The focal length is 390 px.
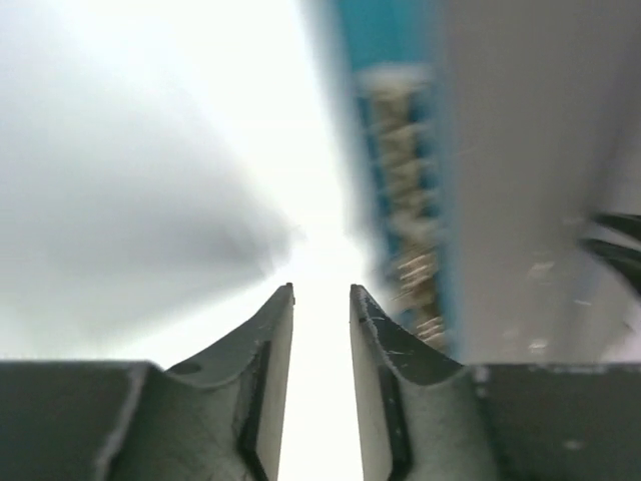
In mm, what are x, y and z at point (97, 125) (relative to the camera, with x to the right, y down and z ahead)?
(-61, -32, 104)

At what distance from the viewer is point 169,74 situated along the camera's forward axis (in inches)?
4.33

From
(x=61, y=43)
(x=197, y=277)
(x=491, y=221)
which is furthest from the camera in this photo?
(x=491, y=221)

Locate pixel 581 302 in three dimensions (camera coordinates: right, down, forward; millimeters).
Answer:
(195, 44, 294)

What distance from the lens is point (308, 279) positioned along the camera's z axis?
0.174 metres

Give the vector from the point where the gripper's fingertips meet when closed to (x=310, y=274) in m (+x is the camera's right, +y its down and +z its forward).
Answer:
(-0.004, -0.004, 0.024)

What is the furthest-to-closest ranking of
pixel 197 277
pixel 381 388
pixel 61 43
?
1. pixel 197 277
2. pixel 61 43
3. pixel 381 388

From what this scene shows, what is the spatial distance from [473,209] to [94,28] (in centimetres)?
13.4

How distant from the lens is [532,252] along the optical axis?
20.8 cm

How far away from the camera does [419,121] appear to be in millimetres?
132

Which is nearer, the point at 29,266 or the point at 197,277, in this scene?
the point at 29,266

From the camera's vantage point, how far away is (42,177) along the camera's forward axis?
3.99 inches

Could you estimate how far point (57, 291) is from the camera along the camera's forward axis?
0.374 ft

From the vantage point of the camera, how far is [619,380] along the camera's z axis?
0.034 meters

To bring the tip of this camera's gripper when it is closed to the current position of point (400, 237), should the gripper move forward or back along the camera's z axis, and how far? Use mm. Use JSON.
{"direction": "forward", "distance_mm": 34}

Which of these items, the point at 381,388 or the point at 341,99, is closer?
the point at 381,388

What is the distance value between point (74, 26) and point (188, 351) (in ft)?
0.360

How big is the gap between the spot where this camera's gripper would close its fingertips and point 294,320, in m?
0.036

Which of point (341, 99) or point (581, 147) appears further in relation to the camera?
point (581, 147)

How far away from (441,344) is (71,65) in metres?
0.190

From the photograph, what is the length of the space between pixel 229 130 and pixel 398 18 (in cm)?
6.1

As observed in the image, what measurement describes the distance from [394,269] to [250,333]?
0.118 m

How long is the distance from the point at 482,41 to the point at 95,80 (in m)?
0.112

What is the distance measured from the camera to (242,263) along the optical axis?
0.149 meters

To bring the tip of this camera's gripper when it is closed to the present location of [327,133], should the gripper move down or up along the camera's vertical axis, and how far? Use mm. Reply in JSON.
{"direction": "up", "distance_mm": 60}

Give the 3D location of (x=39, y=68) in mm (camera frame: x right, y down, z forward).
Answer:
(-68, -42, 93)

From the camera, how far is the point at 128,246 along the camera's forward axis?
4.77 inches
